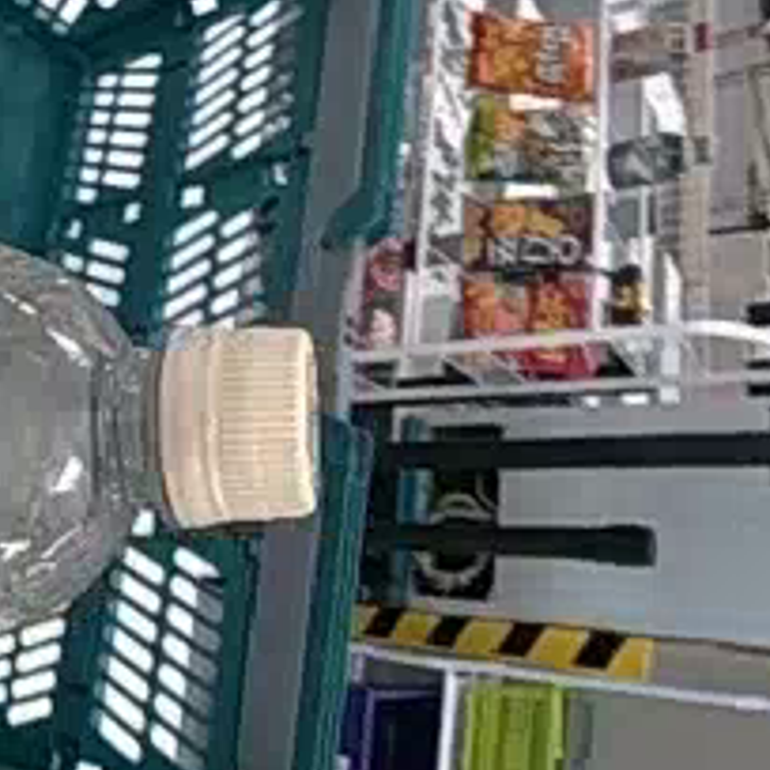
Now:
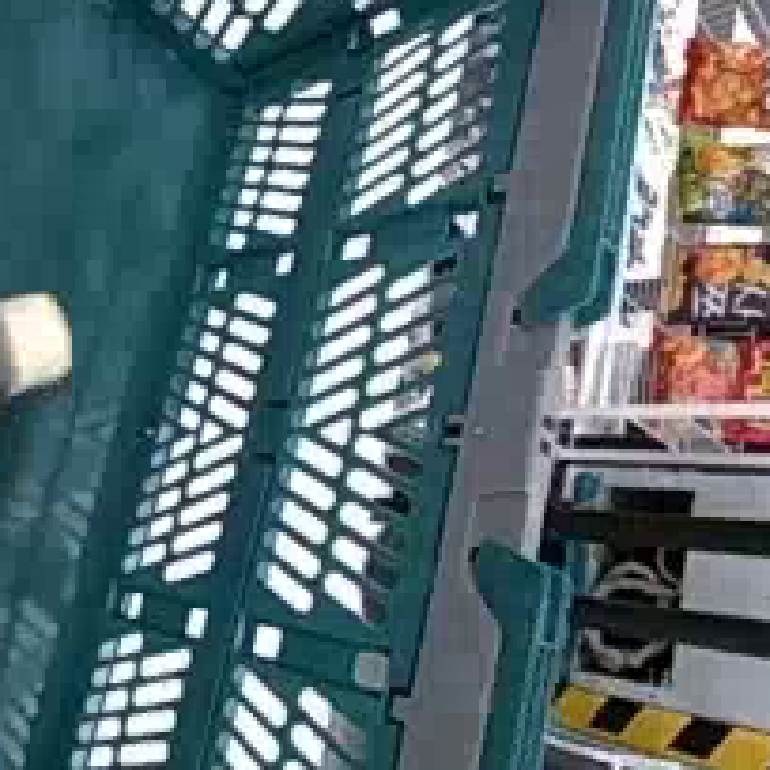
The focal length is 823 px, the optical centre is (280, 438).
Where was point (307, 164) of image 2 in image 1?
[145, 126]
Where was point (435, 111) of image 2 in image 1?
[252, 80]
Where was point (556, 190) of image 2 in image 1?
[348, 144]
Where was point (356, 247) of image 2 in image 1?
[192, 195]
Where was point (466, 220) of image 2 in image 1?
[281, 170]
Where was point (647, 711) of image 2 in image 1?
[475, 624]
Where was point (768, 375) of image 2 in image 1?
[551, 312]
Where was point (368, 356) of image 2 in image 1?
[209, 283]
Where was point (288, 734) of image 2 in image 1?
[168, 588]
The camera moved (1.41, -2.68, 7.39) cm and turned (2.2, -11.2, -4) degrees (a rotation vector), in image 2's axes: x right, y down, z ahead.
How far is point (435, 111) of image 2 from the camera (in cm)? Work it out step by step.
In image 1: (252, 80)
Lens distortion: small
With the camera's turn undone = (252, 80) rotated by (-2.2, 11.2, 4) degrees = (437, 116)
Parallax in y = 116 - 111 = 5 px, too small to triangulate
Estimated depth ≈ 35.5 cm
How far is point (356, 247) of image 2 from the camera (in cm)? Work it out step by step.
In image 1: (192, 195)
Lens distortion: small
With the camera's turn undone = (192, 195) rotated by (-2.2, 11.2, 4) degrees = (369, 229)
Parallax in y = 229 - 247 = -18 px
Pixels from centre = 229 - 438 = -209 px
Depth = (focal length · move down - pixels from centre · move ahead) / parallax = (823 · (-2.68) - (-209) · 7.39) / (-18) = (-2205.64 - (-1544.51)) / (-18) = -661.13 / (-18) = 36.7 cm
